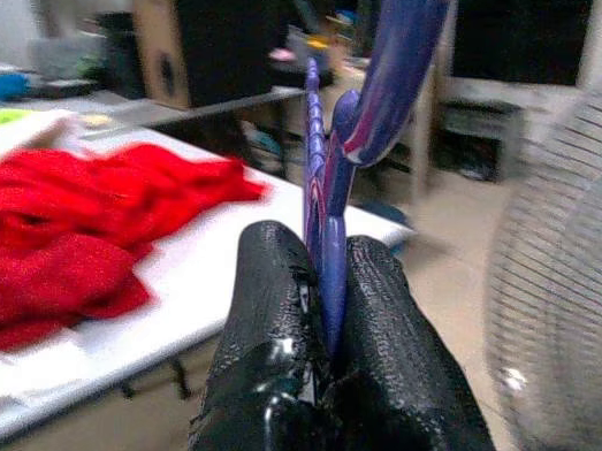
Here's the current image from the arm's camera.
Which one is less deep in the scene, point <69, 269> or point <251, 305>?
Point <251, 305>
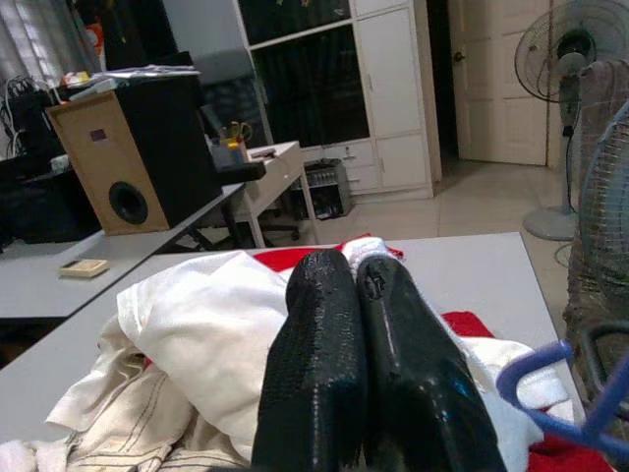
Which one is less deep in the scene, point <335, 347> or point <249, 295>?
Point <335, 347>
